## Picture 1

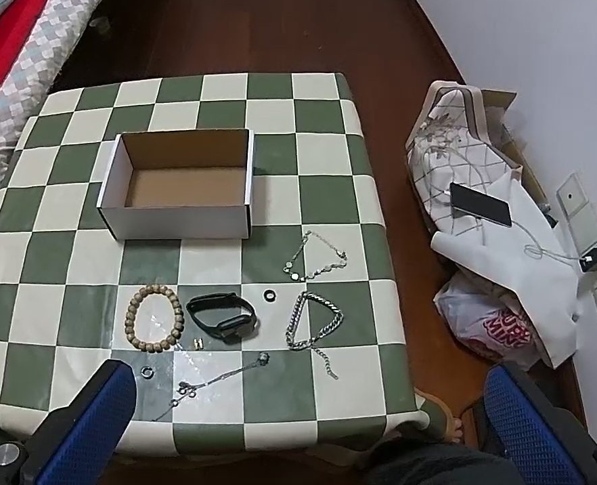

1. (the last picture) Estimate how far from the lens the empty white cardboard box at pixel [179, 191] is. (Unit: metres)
Around 0.543 m.
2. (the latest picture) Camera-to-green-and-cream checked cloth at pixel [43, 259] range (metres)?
It's 0.479 m away.
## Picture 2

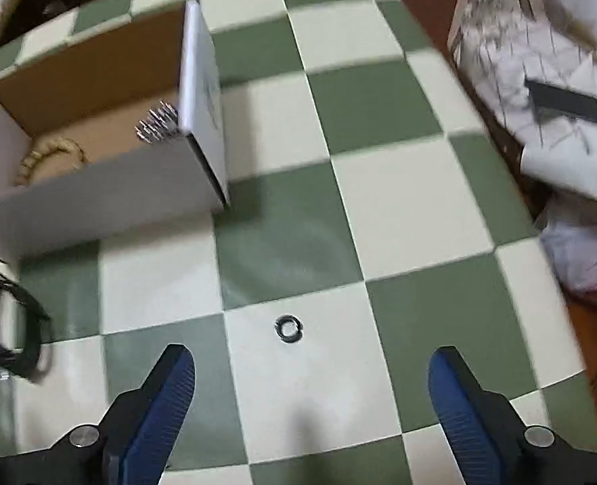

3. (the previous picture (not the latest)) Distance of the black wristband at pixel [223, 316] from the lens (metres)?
About 0.461 m from the camera.
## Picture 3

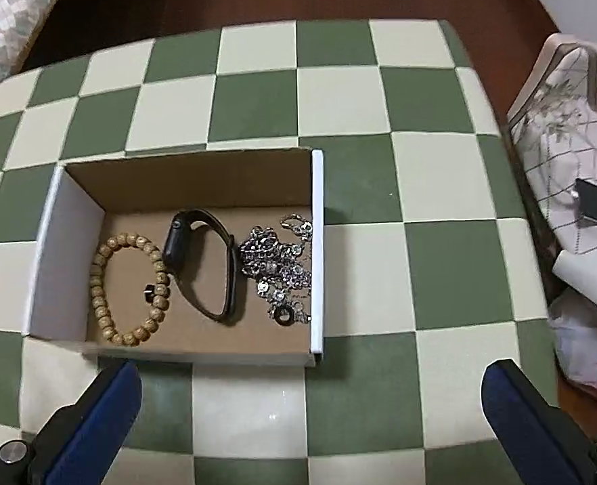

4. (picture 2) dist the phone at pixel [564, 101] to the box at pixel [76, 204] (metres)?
Estimated: 0.657 m.
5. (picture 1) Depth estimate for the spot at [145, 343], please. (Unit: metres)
Depth: 0.431 m.
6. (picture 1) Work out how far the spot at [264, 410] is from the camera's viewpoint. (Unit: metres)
0.411 m or so.
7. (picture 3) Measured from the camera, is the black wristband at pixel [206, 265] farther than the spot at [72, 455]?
Yes
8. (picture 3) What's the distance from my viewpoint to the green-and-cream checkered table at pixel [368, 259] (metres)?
Roughly 0.290 m.
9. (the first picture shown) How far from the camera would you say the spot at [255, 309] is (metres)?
About 0.468 m from the camera.
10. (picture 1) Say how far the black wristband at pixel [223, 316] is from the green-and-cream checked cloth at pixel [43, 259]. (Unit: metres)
0.260 m or so.
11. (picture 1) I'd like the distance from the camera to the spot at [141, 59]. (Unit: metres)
Depth: 1.378 m.
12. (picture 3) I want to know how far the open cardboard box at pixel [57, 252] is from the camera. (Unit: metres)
Close to 0.246 m.
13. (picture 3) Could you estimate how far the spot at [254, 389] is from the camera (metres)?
About 0.261 m.
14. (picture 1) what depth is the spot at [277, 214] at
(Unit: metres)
Maybe 0.535 m.
